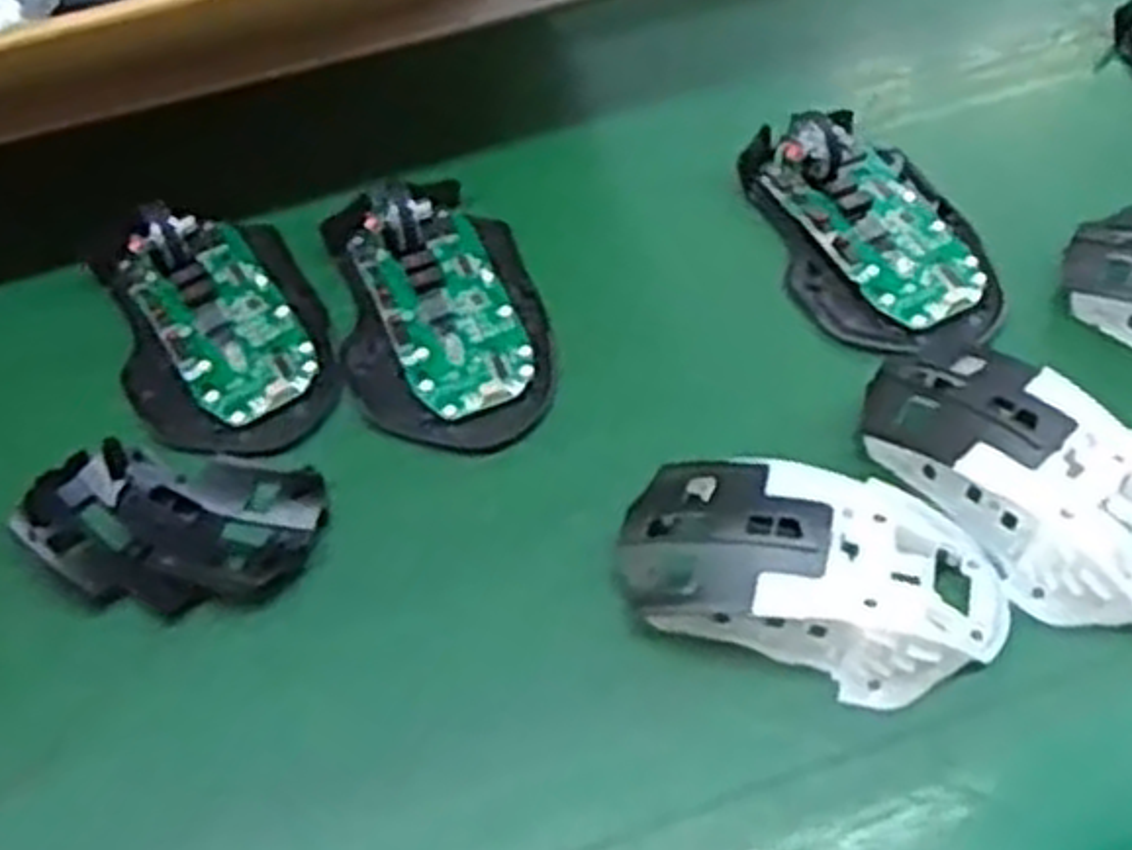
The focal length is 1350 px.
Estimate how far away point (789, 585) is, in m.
0.398
